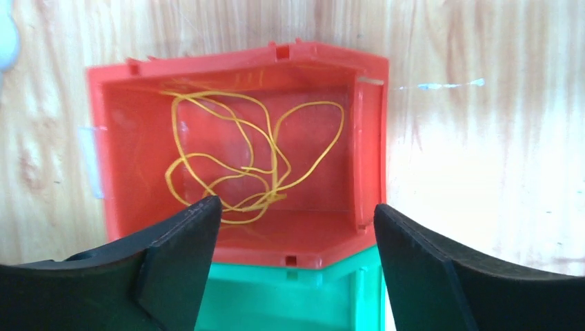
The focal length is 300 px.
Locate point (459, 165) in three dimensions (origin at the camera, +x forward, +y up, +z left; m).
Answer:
(0.216, 0.002, -0.118)

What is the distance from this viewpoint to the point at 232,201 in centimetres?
25.4

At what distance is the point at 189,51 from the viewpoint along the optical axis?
242 mm

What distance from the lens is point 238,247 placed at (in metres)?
0.176

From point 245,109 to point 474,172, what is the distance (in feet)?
0.584

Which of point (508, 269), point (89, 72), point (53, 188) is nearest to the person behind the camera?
point (508, 269)

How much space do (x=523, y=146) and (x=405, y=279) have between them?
166 mm

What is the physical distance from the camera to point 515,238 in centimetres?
21.7

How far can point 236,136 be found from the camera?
24.4 centimetres

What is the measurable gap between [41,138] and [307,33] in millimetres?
275

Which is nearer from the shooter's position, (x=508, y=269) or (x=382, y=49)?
(x=508, y=269)

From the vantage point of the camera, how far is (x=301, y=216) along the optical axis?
0.743ft

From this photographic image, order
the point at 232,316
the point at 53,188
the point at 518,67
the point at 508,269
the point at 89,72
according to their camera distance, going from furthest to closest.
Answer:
the point at 53,188 → the point at 232,316 → the point at 518,67 → the point at 89,72 → the point at 508,269

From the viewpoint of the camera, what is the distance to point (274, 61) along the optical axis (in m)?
0.154

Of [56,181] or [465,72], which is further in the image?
[56,181]

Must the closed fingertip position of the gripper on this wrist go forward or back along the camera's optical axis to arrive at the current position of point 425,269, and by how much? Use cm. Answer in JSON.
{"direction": "back", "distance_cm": 6.1}

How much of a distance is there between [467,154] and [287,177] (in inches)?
5.30

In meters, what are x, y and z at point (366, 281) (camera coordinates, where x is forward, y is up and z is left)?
(0.200, -0.076, -0.046)

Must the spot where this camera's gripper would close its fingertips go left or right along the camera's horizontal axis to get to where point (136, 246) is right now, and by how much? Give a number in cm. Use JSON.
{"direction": "left", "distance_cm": 4.5}

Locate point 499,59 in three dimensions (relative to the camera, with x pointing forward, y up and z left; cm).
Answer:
(20.0, 7.4, -13.7)

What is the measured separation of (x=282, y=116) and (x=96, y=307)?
18.8 centimetres

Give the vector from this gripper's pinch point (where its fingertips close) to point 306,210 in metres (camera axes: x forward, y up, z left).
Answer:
(0.089, -0.015, -0.008)

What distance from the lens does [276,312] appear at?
0.865 feet

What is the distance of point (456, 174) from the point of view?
0.217m

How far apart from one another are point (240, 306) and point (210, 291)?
1.21 inches

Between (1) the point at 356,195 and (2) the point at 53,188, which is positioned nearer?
(1) the point at 356,195

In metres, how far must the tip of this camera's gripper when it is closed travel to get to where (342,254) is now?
0.050
